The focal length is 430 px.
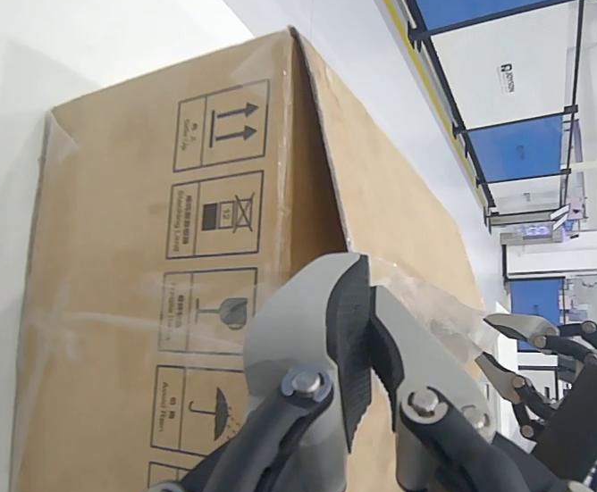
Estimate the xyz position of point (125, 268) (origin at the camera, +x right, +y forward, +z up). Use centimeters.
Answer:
(-7.6, 20.2, -1.0)

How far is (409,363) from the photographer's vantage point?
3.77 inches

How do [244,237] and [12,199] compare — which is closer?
[244,237]

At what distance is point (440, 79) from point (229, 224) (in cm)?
361.5

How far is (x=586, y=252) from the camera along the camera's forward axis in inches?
202.13

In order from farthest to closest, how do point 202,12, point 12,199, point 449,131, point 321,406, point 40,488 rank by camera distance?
point 449,131, point 202,12, point 12,199, point 40,488, point 321,406

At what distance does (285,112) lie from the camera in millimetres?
174

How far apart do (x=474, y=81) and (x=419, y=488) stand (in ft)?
12.27

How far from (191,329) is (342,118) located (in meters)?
0.11

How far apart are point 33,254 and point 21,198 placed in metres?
0.03

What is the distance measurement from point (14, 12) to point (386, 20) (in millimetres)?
2701

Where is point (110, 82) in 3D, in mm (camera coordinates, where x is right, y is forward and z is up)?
(-119, 301, 104)

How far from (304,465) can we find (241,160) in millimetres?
125

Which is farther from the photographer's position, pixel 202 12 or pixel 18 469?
pixel 202 12

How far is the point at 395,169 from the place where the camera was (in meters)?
0.25

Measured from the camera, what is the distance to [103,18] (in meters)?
0.30

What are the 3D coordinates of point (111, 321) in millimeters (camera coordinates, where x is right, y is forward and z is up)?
(-82, 199, -34)

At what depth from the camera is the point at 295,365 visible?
0.314ft

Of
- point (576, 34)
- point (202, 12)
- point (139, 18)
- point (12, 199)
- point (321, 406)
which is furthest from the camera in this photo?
point (576, 34)

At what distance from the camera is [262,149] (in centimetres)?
17.5

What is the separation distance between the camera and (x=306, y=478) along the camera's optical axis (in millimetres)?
87

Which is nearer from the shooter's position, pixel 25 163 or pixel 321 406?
pixel 321 406

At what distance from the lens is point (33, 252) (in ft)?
0.80
